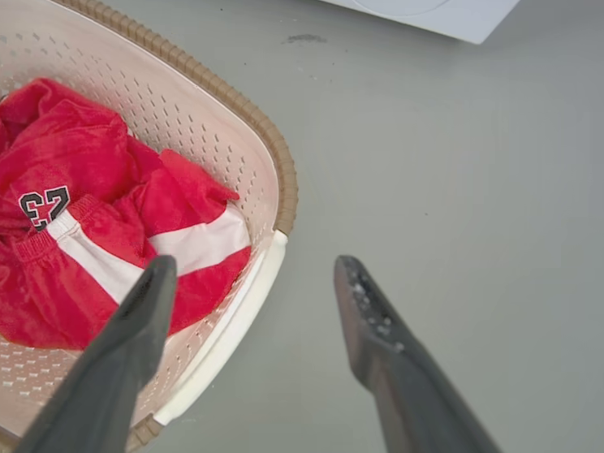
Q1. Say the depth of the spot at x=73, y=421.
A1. 0.061 metres

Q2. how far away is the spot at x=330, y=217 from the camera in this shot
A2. 0.438 metres

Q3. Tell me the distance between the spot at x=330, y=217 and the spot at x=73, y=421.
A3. 0.385 metres

